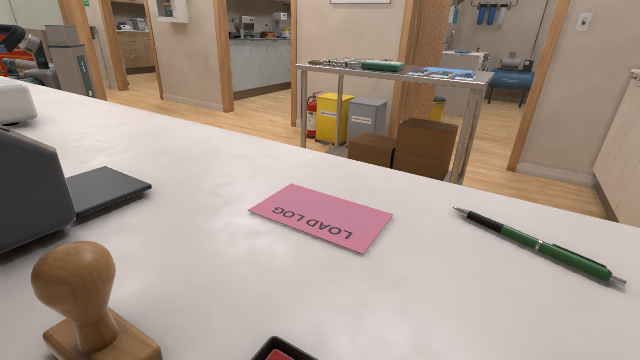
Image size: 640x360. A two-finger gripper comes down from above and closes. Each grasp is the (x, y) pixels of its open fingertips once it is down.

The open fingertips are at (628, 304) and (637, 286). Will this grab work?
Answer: No

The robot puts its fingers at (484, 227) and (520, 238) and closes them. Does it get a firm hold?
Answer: No

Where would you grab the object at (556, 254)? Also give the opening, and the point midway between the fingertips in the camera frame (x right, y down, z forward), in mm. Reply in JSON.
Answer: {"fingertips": [[494, 243], [511, 225]], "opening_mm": 45, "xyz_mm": [173, 51, 302]}

